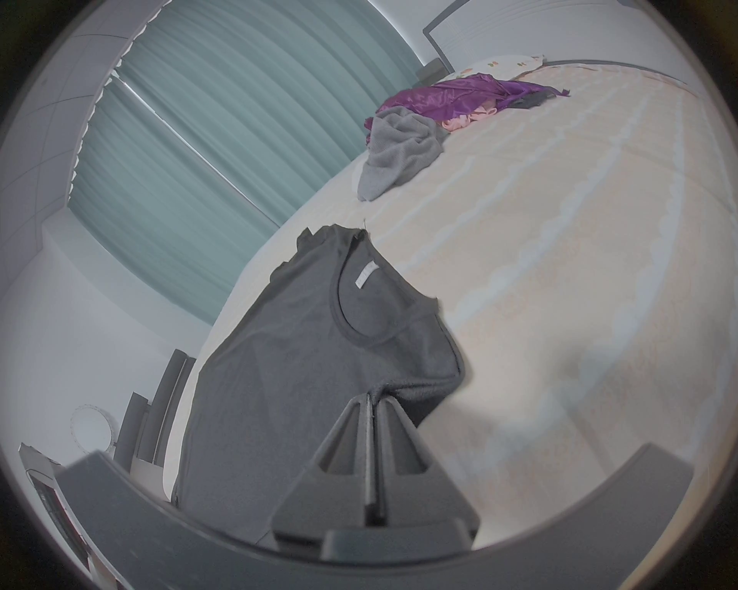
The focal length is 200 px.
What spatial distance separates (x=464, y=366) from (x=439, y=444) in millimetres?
45

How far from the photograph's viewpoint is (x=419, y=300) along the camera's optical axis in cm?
14.7

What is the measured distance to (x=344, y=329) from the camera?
180mm

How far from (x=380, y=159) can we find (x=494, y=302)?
1.070 feet

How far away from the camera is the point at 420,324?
13.3 cm

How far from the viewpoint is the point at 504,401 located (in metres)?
0.080

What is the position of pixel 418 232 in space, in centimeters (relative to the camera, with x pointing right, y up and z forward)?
(5.5, 6.8, 20.7)

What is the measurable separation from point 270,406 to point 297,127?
65.81 inches

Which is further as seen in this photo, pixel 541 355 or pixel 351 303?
pixel 351 303

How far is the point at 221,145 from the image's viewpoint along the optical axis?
1047 mm

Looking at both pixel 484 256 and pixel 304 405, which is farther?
pixel 304 405

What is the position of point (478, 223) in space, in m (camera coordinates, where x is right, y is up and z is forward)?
(0.099, 0.064, 0.159)

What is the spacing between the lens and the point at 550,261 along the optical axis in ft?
0.331

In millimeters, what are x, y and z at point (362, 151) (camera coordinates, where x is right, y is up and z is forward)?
(-46, 1092, 1315)

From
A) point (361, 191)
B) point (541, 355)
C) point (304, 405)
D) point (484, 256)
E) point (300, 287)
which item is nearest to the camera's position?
point (541, 355)

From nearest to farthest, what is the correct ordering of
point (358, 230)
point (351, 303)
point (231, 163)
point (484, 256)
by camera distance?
point (484, 256)
point (351, 303)
point (358, 230)
point (231, 163)

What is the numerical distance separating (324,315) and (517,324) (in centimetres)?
18.5

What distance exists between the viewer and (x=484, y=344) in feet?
0.344

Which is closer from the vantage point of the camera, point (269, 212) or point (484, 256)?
point (484, 256)

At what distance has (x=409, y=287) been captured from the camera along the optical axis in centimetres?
16.3

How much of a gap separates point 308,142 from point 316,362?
1.615 metres

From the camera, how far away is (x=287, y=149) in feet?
3.963

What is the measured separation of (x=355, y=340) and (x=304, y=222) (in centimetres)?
64.0
